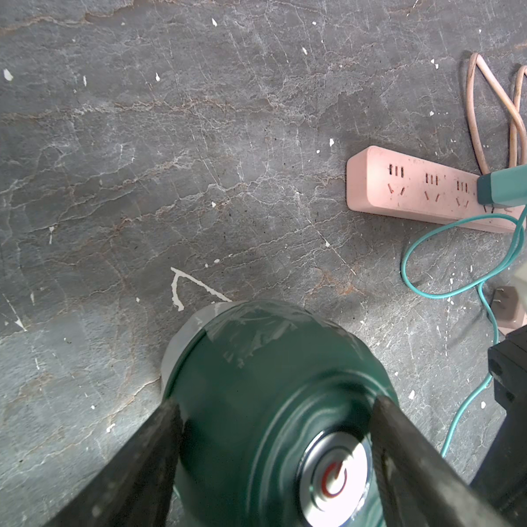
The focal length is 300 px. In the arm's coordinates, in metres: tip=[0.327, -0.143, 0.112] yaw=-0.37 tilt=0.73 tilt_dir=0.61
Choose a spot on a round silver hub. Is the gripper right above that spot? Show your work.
Round silver hub: pixel (335, 465)
Spot straight below the gripper: (274, 418)
Error right in the picture ≈ 0.013 m
Error up in the picture ≈ -0.009 m
Picture right, in the arm's axes = (cos(yaw), sin(yaw)) = (cos(-0.37), sin(-0.37)) = (0.932, -0.362)
Picture up, in the arm's axes = (-sin(yaw), cos(yaw)) = (0.362, 0.932)
Move = error right · picture right + error up · picture up = 0.013 · (0.932, -0.362) + (-0.009) · (0.362, 0.932) = (0.009, -0.013) m
New position = tip + move = (0.327, -0.143) + (0.009, -0.013) = (0.336, -0.156) m
Distance to move = √(0.009² + (-0.013)²) = 0.016 m
Lined up (within 0.02 m)? 0.016 < 0.02, so yes
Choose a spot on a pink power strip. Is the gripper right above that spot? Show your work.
Pink power strip: pixel (399, 185)
Spot straight below the gripper: (274, 418)
Error right in the picture ≈ 0.144 m
Error up in the picture ≈ 0.115 m
Picture right, in the arm's axes = (cos(yaw), sin(yaw)) = (cos(-0.37), sin(-0.37)) = (0.932, -0.362)
Picture up, in the arm's axes = (-sin(yaw), cos(yaw)) = (0.362, 0.932)
Move = error right · picture right + error up · picture up = 0.144 · (0.932, -0.362) + 0.115 · (0.362, 0.932) = (0.176, 0.055) m
New position = tip + move = (0.327, -0.143) + (0.176, 0.055) = (0.503, -0.088) m
Distance to move = √(0.176² + 0.055²) = 0.184 m
Lined up (within 0.02 m)? 0.184 ≥ 0.02, so no
